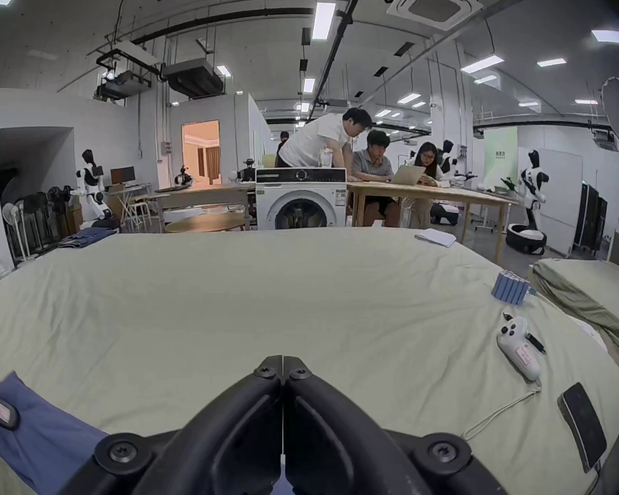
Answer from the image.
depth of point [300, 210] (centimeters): 153
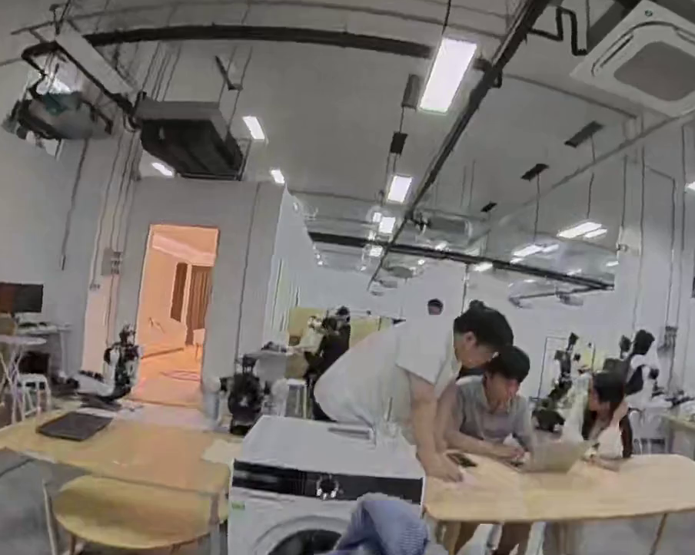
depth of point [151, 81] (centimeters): 559
